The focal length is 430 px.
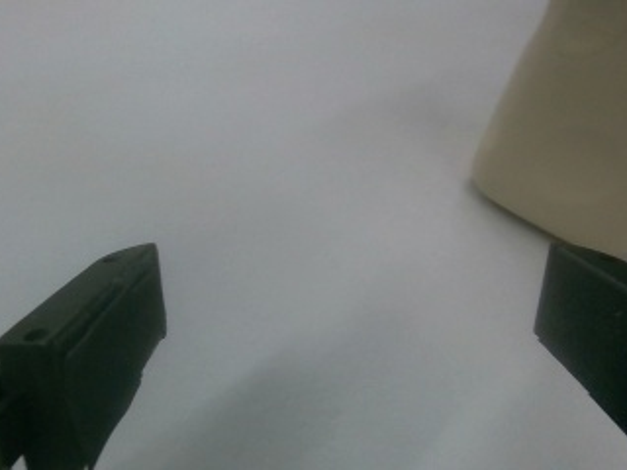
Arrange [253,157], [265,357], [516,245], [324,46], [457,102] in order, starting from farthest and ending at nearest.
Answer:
1. [324,46]
2. [457,102]
3. [253,157]
4. [516,245]
5. [265,357]

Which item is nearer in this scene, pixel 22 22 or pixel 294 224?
pixel 294 224

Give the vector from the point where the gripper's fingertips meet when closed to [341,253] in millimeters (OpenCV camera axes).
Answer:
(4, 0, 66)

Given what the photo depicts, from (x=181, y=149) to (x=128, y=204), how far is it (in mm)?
43

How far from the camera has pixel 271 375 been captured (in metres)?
0.141

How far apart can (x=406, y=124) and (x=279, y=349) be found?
0.162 m

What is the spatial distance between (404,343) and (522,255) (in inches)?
3.02

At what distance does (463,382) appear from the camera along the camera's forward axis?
148 millimetres

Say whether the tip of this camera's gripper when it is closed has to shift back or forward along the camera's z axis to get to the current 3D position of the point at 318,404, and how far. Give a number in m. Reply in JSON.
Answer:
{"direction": "forward", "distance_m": 0.023}

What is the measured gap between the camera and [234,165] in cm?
20.8

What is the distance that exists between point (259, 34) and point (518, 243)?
0.229 m

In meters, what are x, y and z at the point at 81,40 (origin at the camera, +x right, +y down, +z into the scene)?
(-0.151, -0.127, 0.273)

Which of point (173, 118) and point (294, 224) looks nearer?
point (294, 224)

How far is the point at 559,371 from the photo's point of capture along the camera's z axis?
0.508ft

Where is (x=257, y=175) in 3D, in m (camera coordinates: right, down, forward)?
(-0.027, -0.029, 0.206)

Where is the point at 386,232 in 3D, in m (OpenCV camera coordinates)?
(0.033, -0.001, 0.191)

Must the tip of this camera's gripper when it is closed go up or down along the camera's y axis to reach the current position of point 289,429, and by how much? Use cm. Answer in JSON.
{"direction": "down", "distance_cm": 5.3}

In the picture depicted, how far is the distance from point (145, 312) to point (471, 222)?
6.28 inches

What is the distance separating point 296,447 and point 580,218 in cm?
14.5

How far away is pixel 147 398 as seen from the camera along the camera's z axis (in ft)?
0.431

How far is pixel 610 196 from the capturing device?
0.166m

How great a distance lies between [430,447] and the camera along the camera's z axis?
0.132m

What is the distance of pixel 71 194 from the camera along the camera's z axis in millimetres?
183

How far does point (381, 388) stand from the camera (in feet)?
0.468

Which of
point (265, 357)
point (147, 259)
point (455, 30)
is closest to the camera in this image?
point (147, 259)

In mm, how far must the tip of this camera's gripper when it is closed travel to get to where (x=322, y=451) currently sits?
60

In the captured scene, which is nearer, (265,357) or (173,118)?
(265,357)
